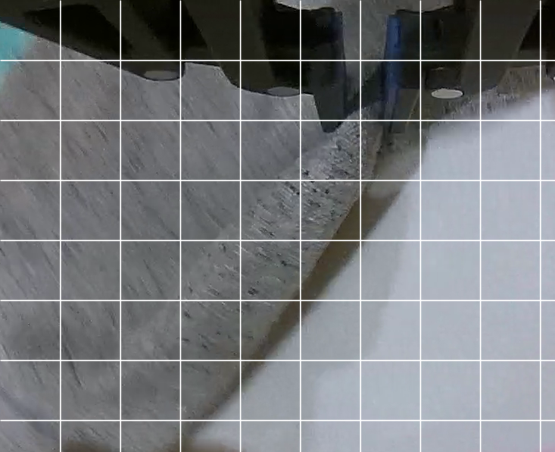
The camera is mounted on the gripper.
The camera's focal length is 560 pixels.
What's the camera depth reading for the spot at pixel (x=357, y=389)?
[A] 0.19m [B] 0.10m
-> [A]
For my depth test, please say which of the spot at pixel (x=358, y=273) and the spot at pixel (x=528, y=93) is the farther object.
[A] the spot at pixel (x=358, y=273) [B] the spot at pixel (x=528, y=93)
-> [A]
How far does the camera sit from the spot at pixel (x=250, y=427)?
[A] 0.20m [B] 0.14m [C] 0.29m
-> [A]
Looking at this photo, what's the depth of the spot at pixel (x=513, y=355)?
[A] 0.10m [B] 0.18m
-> [B]
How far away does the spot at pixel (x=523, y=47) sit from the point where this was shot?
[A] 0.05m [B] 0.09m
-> [B]
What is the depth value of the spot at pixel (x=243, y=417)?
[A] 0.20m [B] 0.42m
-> [A]
